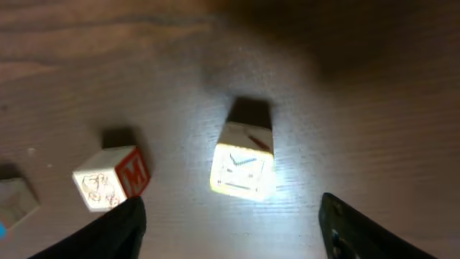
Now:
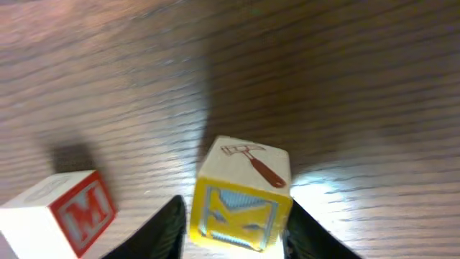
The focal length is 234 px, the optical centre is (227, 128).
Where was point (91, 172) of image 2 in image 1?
[134, 147]
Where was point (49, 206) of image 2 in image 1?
[115, 168]
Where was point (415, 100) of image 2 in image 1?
[353, 97]
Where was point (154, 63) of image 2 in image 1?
[186, 71]
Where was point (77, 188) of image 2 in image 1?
[128, 158]
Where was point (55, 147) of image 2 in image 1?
[105, 129]
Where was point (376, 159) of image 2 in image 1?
[331, 134]
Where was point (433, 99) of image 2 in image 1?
[362, 97]
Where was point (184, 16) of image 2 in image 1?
[209, 41]
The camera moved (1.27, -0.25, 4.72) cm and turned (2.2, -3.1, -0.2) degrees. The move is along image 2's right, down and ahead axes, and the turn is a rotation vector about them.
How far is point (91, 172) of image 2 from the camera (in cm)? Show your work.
In image 1: (134, 147)
Lens distortion: small
Corrected for the turn = (134, 147) rotated by (-2.2, 3.1, 0.2) degrees = (148, 155)
Disparity in x = 148 − 91 = 57 px
Pixels from centre = 148 − 227 = -79 px
Depth = (focal length × move right − pixels from centre × move ahead) ÷ disparity = (234 × 1.27 − (-79) × 4.72) ÷ 57 = (297.18 − (-372.88)) ÷ 57 = 670.06 ÷ 57 = 11.8 cm
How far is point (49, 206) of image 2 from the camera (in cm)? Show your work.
In image 1: (115, 168)
Lens distortion: small
Corrected for the turn = (115, 168) rotated by (-2.2, 3.1, 0.2) degrees = (129, 176)
Disparity in x = 129 − 49 = 80 px
Pixels from centre = 129 − 227 = -98 px
Depth = (focal length × move right − pixels from centre × move ahead) ÷ disparity = (234 × 1.27 − (-98) × 4.72) ÷ 80 = (297.18 − (-462.56)) ÷ 80 = 759.74 ÷ 80 = 9.5 cm
